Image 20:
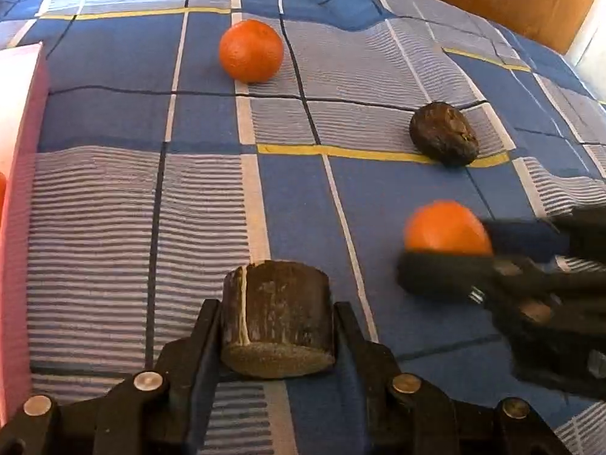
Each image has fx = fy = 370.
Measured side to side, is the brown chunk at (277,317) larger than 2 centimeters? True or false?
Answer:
true
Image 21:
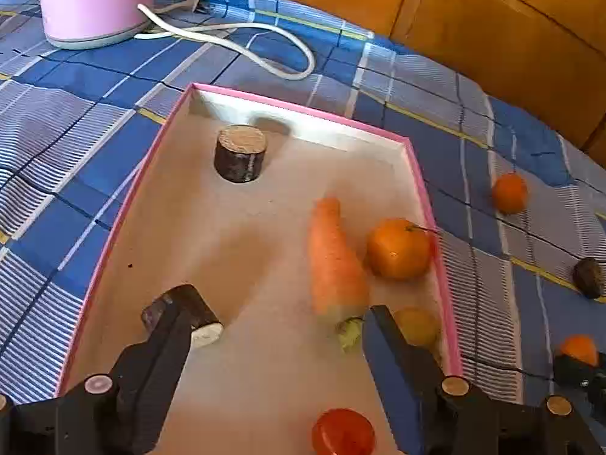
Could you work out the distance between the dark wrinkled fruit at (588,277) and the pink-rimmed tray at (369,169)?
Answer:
25.0 centimeters
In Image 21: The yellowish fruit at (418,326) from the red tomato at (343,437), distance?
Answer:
7.7 centimeters
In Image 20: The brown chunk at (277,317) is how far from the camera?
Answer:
9.8 centimeters
